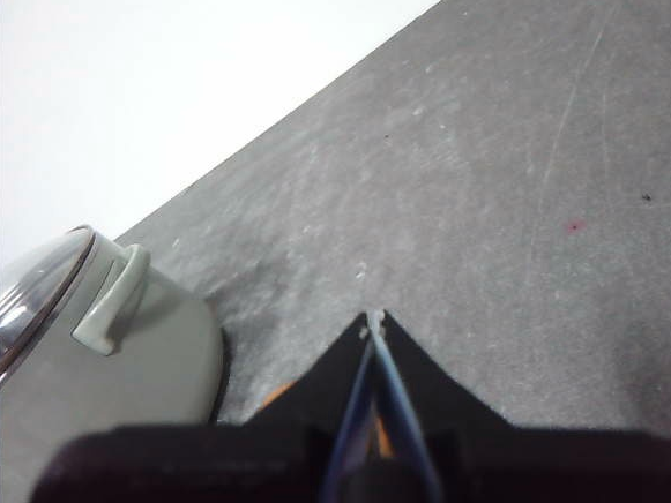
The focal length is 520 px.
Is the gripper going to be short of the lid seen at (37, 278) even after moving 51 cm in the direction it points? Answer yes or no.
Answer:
No
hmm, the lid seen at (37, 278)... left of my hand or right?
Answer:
Left
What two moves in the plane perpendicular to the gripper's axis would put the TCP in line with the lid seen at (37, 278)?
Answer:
27.8 cm left, 12.6 cm down
